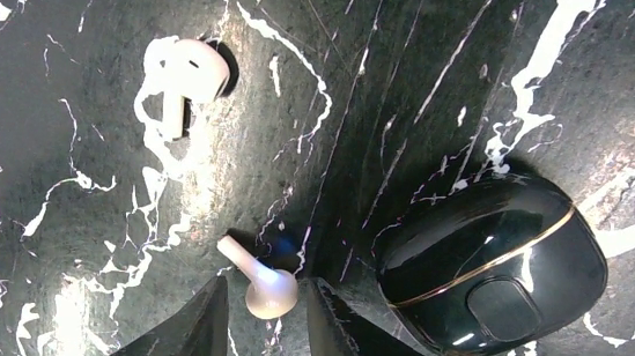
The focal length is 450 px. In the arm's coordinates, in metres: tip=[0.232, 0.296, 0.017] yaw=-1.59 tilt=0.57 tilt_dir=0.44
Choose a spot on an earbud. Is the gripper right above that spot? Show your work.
Earbud: at (197, 71)
Spot straight below the gripper: (264, 288)
Gap right in the image ≈ -0.015 m
Gap up in the image ≈ 0.068 m
Image right, in the arm's axes = (cos(yaw), sin(yaw)) = (cos(-1.59), sin(-1.59)) = (-0.019, -1.000)
Image up, in the arm's axes = (-sin(yaw), cos(yaw)) = (1.000, -0.019)
Move = gap right × image right + gap up × image up = -0.015 × (-0.019, -1.000) + 0.068 × (1.000, -0.019) = (0.068, 0.014) m
Target = tip + move = (0.232, 0.296) + (0.068, 0.014) = (0.300, 0.310) m
Distance to move = √(0.068² + 0.014²) = 0.069 m
Lined up (within 0.02 m)? 0.069 ≥ 0.02, so no
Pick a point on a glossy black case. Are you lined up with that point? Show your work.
Glossy black case: at (487, 271)
Spot straight below the gripper: (264, 288)
Gap right in the image ≈ 0.063 m
Gap up in the image ≈ 0.021 m
Image right, in the arm's axes = (cos(yaw), sin(yaw)) = (cos(-1.59), sin(-1.59)) = (-0.019, -1.000)
Image up, in the arm's axes = (-sin(yaw), cos(yaw)) = (1.000, -0.019)
Move = gap right × image right + gap up × image up = 0.063 × (-0.019, -1.000) + 0.021 × (1.000, -0.019) = (0.020, -0.063) m
Target = tip + move = (0.232, 0.296) + (0.020, -0.063) = (0.252, 0.233) m
Distance to move = √(0.020² + (-0.063)²) = 0.066 m
Lined up (within 0.02 m)? 0.066 ≥ 0.02, so no
